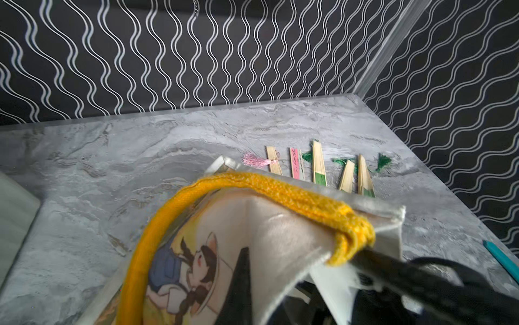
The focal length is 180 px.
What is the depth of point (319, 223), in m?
0.094
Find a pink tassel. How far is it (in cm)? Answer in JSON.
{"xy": [251, 159], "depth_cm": 45.3}
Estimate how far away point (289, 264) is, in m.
0.077
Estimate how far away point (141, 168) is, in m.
0.387
